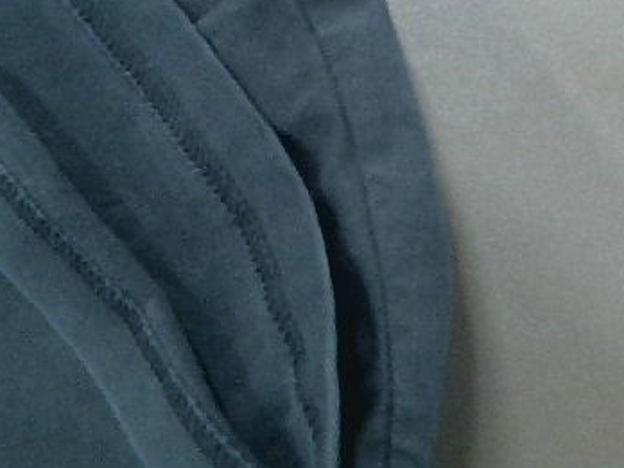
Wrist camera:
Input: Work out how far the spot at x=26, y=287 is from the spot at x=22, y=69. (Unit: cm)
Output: roughly 5.4 cm
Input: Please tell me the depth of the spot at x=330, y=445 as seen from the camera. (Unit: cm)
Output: 17.8 cm from the camera.
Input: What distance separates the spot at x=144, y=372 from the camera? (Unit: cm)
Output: Roughly 18.9 cm.
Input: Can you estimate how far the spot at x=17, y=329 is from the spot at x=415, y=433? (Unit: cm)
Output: I get 9.7 cm.
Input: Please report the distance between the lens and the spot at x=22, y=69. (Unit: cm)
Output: The spot at x=22, y=69 sits about 20.0 cm away.
